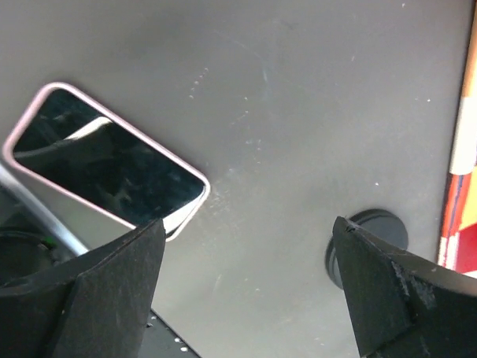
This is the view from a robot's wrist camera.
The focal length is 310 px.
Moving straight along its axis, the tool tip reaches the level of the phone at (67,142) after 96 millimeters.
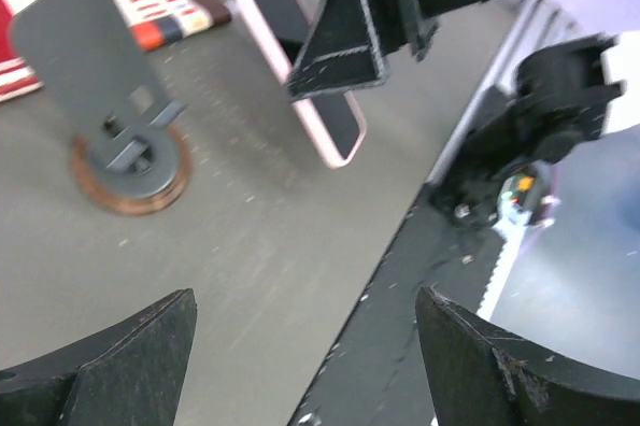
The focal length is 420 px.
Moving straight along its axis, the tool tip reaches the level of the phone at (272,13) after 244 millimeters.
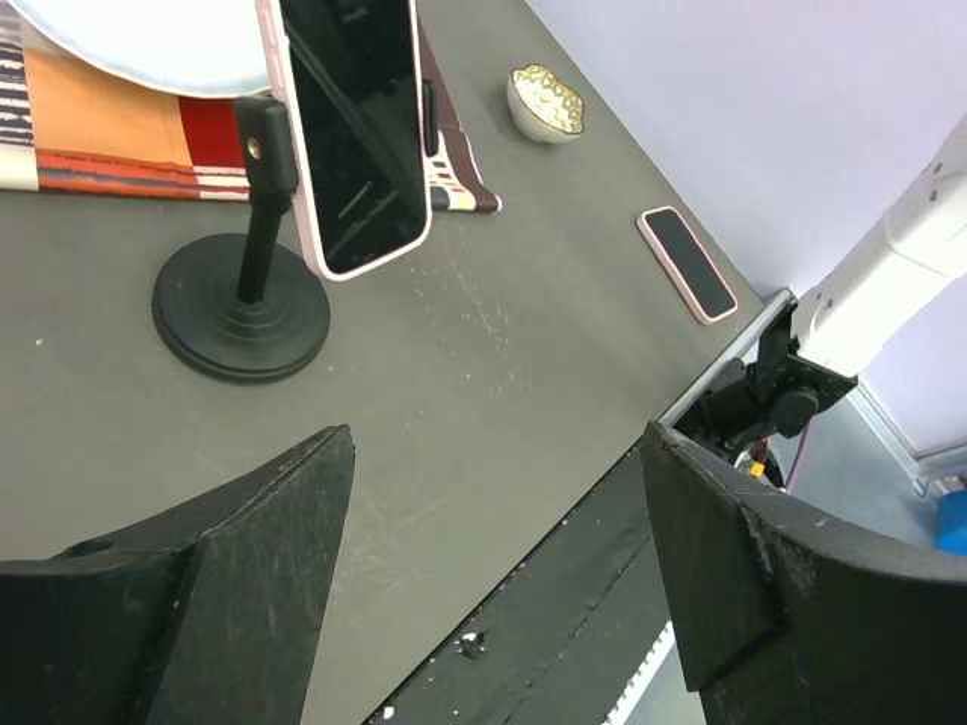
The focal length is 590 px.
Moving straight along its axis, the tool tip reaches the level of the black round-based holder at (239,308) after 192 millimeters.
